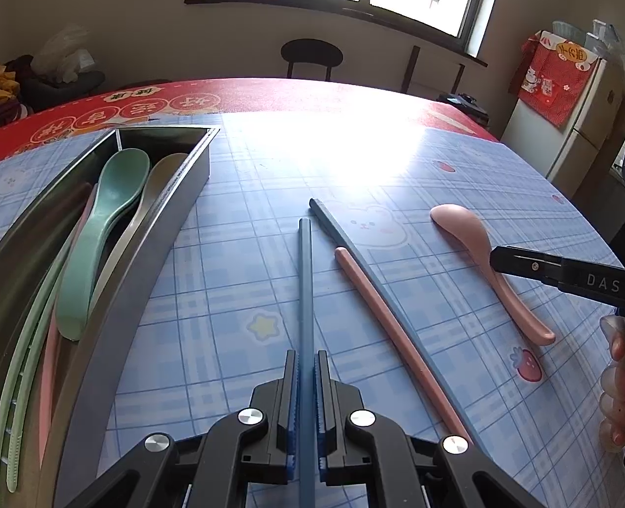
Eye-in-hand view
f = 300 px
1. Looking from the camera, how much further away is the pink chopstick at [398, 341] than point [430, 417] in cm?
2.3 centimeters
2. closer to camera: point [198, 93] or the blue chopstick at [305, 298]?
the blue chopstick at [305, 298]
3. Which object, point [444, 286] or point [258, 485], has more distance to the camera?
point [444, 286]
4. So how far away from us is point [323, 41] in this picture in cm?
99.6 centimeters
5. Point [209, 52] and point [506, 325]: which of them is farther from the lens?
point [209, 52]
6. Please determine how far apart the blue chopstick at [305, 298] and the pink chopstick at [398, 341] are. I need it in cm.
5.3 centimeters
